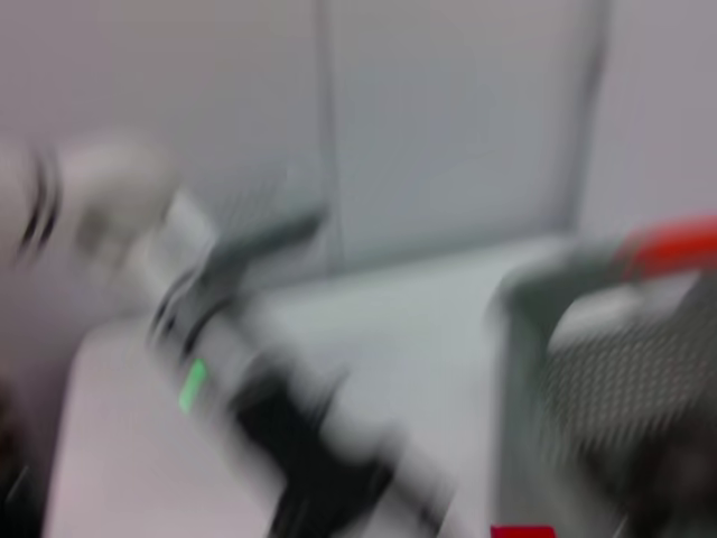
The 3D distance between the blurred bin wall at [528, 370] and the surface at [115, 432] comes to 386 mm.
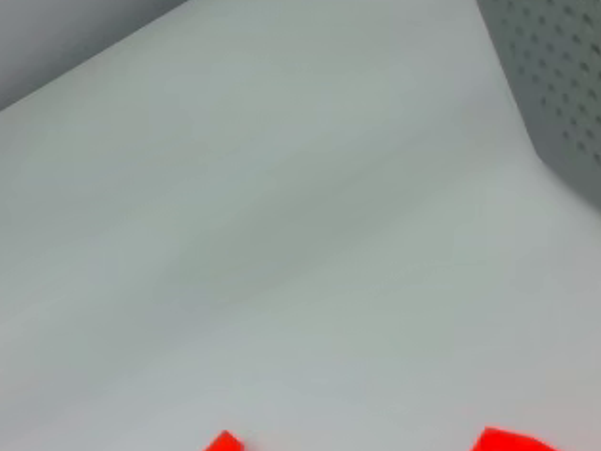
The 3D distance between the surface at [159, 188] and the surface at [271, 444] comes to 204 mm.
